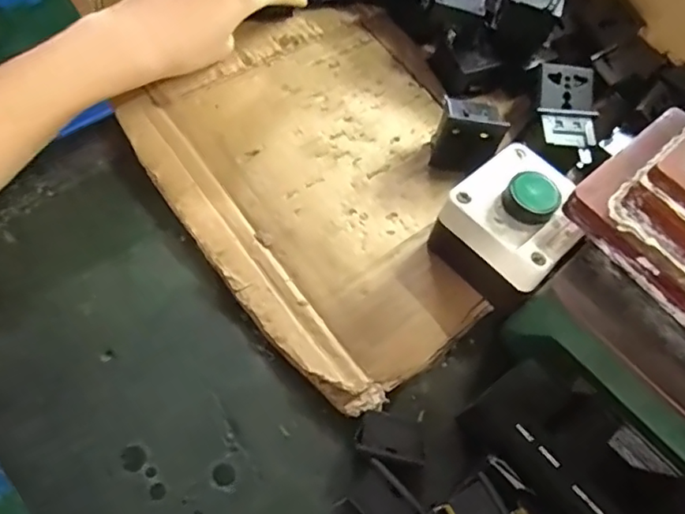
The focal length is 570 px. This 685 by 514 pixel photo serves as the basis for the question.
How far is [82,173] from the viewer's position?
1.141 feet

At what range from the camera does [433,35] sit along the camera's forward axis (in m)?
0.41

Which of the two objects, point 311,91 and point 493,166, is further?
point 311,91

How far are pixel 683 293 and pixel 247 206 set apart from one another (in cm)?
24.0

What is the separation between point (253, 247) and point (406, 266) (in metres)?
0.09

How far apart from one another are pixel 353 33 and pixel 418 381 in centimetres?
26.6

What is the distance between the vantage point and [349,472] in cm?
28.8

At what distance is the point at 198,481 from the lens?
27.8cm

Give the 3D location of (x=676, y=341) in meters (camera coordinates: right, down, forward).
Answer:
(0.163, 0.041, 0.277)

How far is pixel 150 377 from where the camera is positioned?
0.978 feet

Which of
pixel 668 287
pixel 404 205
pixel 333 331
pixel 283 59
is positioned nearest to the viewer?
pixel 668 287

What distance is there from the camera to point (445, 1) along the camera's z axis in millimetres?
394

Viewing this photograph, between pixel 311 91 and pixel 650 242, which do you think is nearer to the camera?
pixel 650 242

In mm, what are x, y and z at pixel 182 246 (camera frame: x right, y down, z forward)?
(-94, -6, 335)

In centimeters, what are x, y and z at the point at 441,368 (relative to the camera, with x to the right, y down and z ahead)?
(5.7, 6.4, 32.5)

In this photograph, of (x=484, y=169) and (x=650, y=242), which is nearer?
(x=650, y=242)

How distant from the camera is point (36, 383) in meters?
0.28

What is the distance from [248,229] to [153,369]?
9.7cm

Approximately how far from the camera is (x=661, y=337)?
0.913ft

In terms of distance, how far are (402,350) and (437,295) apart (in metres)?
0.04

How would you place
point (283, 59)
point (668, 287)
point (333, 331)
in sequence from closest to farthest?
point (668, 287) < point (333, 331) < point (283, 59)

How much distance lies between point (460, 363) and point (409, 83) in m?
0.21

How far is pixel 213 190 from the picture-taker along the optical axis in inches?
13.66
